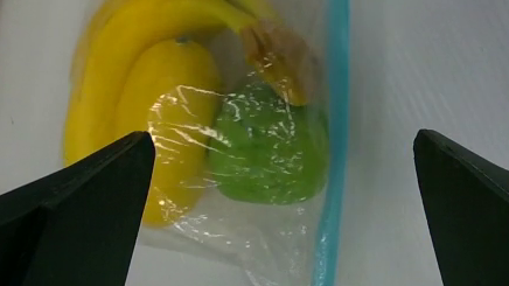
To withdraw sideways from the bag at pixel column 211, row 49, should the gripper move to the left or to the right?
Right
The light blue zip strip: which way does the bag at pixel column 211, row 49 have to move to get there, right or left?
Right
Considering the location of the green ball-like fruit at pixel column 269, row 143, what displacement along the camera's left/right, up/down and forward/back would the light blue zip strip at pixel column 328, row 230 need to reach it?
1.3 inches left, 2.3 inches up and 1.8 inches back
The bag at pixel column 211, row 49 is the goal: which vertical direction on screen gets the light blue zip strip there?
Up
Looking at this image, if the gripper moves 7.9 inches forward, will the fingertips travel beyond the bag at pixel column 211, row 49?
Yes
